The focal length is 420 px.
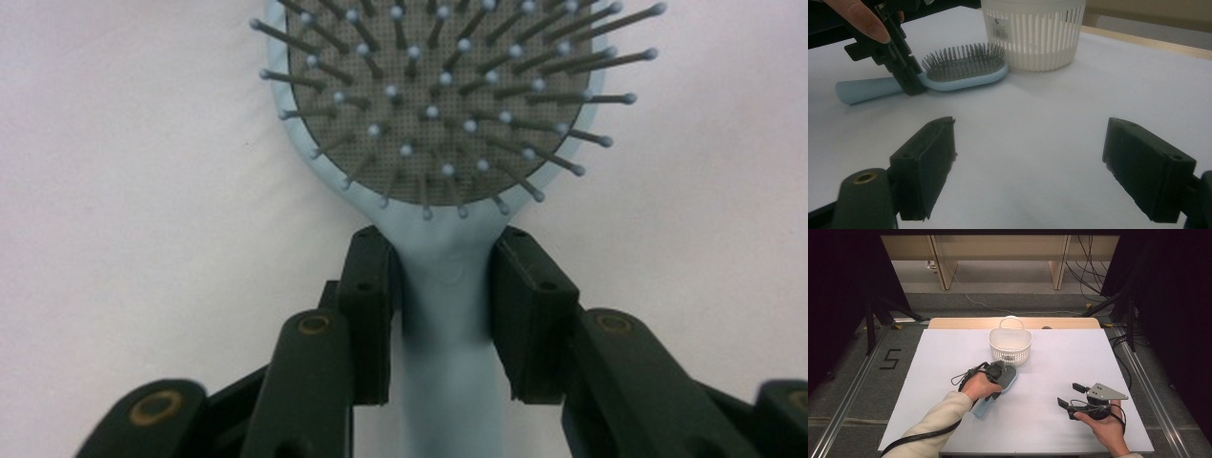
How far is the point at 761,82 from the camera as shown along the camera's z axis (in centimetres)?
10.9

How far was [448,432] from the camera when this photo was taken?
91mm

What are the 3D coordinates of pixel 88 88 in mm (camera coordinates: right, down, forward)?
(-82, -37, 107)

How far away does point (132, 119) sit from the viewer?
10.8 centimetres

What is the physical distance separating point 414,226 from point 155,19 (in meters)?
0.086

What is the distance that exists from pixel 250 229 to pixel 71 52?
0.207ft

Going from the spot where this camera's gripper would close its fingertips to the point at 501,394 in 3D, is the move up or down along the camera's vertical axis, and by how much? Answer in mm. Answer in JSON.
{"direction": "down", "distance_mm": 40}

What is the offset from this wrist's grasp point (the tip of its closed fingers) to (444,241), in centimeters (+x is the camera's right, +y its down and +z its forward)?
(-0.1, -0.5, -2.7)

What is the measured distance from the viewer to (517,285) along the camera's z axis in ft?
0.257

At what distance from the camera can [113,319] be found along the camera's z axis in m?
0.117

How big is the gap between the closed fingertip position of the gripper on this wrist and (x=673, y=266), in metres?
0.067

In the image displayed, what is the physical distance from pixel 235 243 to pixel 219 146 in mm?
26

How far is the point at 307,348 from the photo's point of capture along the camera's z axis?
0.206 feet

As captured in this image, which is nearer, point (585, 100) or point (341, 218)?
point (585, 100)

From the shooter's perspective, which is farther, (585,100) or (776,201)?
(776,201)

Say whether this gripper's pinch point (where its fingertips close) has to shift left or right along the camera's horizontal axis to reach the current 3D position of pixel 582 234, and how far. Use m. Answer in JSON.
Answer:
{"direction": "right", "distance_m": 0.040}

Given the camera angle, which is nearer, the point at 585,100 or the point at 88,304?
the point at 585,100

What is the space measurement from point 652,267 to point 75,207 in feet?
0.527

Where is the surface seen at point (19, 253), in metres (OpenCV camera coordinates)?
(-0.106, 0.006, 0.113)

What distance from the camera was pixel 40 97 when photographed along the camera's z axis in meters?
0.107

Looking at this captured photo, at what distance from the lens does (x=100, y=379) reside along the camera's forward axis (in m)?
0.119

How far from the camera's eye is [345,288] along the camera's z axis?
2.85 inches

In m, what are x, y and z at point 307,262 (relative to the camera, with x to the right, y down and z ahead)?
(-0.027, 0.009, 0.115)

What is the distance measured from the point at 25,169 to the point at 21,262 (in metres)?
0.026

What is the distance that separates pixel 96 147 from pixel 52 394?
74 millimetres
